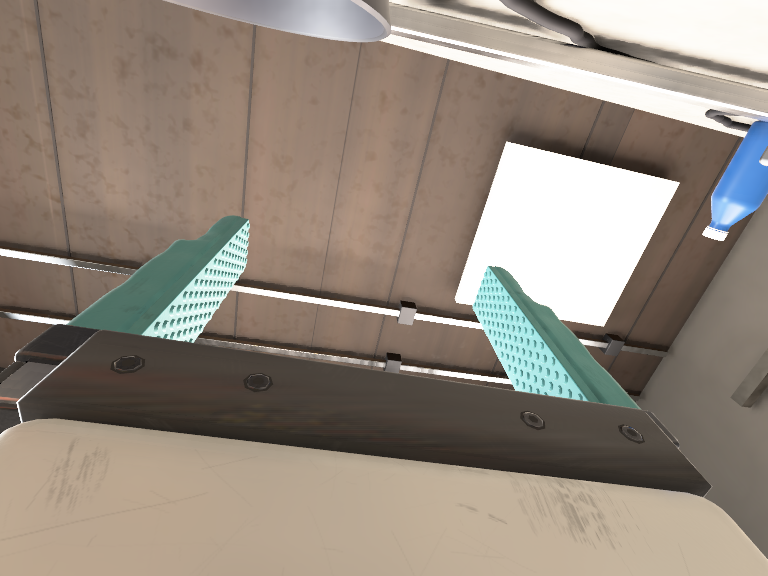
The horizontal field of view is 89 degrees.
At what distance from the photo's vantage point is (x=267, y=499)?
48 millimetres

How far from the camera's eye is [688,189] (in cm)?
188.1

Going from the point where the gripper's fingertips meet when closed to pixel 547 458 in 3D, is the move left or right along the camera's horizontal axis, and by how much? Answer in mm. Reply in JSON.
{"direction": "right", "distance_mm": 35}

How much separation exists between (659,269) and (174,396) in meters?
2.495

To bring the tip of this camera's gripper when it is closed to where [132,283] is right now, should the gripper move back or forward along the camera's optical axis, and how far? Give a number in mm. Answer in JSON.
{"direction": "back", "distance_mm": 80}

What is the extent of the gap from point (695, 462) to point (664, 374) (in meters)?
0.479

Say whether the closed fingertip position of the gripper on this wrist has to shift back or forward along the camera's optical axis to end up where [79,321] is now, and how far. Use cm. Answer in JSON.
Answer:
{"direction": "back", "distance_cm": 9.9}

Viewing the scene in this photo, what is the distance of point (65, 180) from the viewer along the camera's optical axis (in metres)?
1.662

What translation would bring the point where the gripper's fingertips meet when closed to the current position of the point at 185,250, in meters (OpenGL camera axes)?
(-0.058, 0.002, 0.056)

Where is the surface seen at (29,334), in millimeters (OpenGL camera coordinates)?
(-1776, -233, -1966)

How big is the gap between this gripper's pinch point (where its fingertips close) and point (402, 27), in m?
0.477

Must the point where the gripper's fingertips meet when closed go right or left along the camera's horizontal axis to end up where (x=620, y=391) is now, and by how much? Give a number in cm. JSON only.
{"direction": "right", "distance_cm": 7.4}

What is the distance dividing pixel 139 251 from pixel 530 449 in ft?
6.925

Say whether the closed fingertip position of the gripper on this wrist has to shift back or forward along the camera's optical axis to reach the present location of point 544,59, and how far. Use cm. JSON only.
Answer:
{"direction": "forward", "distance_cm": 32.9}

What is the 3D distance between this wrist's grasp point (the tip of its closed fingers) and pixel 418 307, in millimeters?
1888

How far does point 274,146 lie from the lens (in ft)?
5.455

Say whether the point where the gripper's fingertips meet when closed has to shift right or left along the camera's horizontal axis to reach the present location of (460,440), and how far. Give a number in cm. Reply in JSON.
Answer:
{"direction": "right", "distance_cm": 2.0}

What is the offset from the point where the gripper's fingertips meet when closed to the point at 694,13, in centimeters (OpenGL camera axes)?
(29.6, 24.5, -18.0)

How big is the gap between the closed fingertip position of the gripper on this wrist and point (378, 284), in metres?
1.799

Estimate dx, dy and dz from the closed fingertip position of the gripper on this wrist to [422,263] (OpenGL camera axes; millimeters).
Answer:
(199, 111, -1765)
